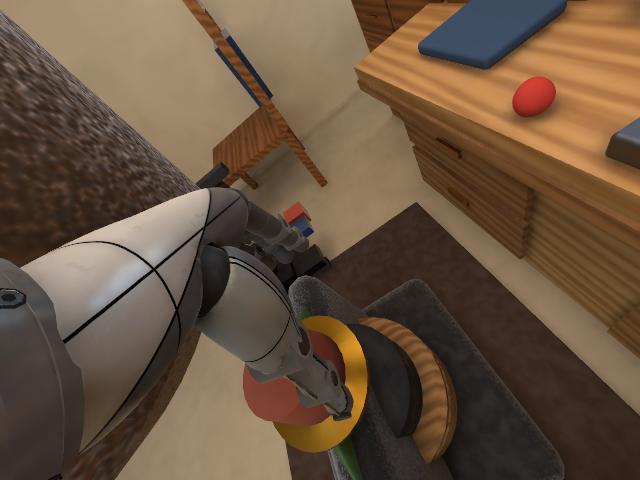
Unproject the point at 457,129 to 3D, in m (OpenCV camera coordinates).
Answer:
(0.341, -0.274, 0.619)

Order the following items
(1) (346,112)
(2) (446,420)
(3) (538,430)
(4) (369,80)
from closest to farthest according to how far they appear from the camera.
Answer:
(2) (446,420)
(3) (538,430)
(4) (369,80)
(1) (346,112)

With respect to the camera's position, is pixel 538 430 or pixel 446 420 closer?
pixel 446 420

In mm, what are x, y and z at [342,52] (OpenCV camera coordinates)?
(194, -1620, 2159)

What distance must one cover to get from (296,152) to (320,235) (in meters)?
0.595

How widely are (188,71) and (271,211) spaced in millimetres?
1230

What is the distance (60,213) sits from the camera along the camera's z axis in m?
0.115

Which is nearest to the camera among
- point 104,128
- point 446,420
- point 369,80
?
point 104,128

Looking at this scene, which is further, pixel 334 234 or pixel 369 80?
pixel 334 234

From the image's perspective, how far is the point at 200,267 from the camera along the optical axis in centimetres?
7.6

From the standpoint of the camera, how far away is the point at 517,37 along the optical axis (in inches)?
22.18

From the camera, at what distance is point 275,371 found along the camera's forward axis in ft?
0.332

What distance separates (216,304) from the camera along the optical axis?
8.0 cm

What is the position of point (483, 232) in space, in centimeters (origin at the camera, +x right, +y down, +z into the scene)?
(76.5, -3.5, 116.9)

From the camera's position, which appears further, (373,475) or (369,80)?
(369,80)

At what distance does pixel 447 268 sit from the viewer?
1.160 meters

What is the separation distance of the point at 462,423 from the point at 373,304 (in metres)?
0.506

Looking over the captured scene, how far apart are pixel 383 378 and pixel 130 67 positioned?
8.222ft

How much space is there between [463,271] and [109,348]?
1275mm

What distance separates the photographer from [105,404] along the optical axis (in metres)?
0.049

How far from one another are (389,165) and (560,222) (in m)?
1.159

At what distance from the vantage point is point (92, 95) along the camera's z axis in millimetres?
180

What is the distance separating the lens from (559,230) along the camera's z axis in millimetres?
687
